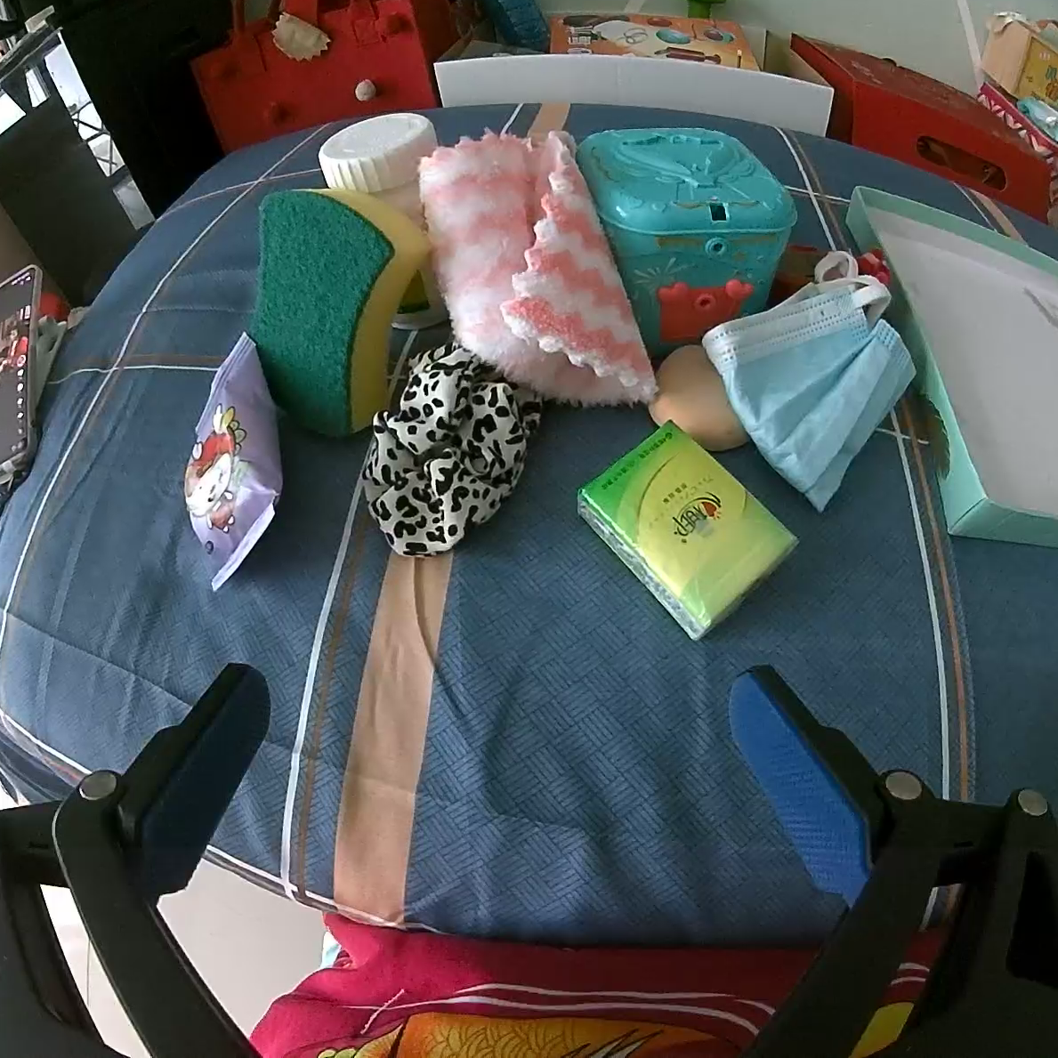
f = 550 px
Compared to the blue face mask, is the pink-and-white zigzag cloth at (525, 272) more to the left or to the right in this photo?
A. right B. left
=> B
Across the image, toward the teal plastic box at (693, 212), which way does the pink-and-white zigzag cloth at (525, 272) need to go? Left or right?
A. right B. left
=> A
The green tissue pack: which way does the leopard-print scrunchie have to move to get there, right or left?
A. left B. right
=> B
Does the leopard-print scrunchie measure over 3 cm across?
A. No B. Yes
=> B
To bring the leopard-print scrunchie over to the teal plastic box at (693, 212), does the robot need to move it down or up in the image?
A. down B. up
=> B
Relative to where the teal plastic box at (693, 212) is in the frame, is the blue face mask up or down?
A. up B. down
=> B
